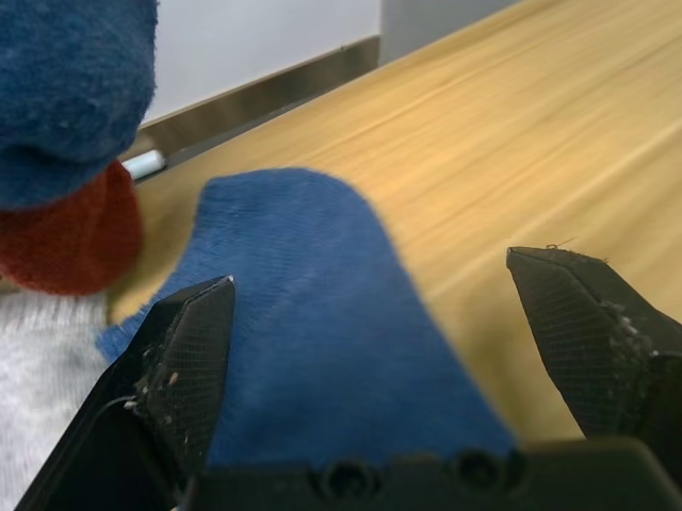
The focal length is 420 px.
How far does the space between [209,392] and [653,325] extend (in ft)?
0.259

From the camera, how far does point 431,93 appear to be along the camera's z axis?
0.236m

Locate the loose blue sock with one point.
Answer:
[321,319]

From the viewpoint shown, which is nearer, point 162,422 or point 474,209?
point 162,422

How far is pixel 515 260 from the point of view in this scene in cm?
10.6

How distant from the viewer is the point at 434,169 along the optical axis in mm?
201

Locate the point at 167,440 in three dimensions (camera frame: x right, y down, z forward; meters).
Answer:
(-0.027, 0.029, 0.065)

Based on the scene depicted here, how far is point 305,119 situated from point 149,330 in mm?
173

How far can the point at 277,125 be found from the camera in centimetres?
21.9

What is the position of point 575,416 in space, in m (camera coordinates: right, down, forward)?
(0.044, 0.031, 0.079)

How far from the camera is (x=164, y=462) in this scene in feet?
0.220

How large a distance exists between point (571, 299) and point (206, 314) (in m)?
0.071

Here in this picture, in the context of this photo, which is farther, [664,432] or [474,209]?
[474,209]

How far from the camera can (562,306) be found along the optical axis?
0.266 ft

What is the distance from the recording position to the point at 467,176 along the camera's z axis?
0.650 feet

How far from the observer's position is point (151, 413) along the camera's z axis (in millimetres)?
61

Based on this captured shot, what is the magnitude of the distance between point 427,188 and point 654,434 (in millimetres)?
145
